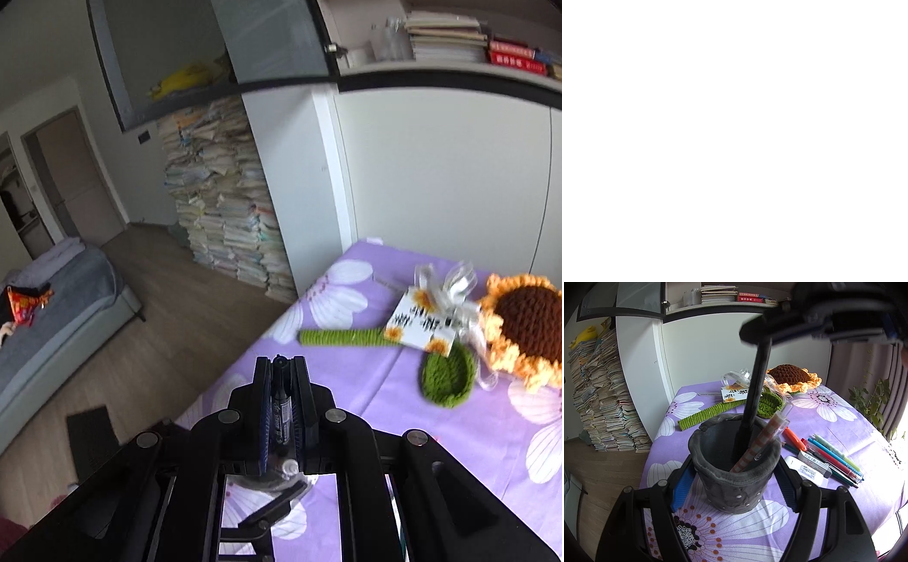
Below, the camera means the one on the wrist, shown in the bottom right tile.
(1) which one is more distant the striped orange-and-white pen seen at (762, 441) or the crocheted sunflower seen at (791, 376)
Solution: The crocheted sunflower
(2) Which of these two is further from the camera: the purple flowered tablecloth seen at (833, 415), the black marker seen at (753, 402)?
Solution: The purple flowered tablecloth
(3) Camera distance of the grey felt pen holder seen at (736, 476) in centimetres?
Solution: 7.5 cm
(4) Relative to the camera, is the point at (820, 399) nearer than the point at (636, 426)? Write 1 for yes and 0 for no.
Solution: 1
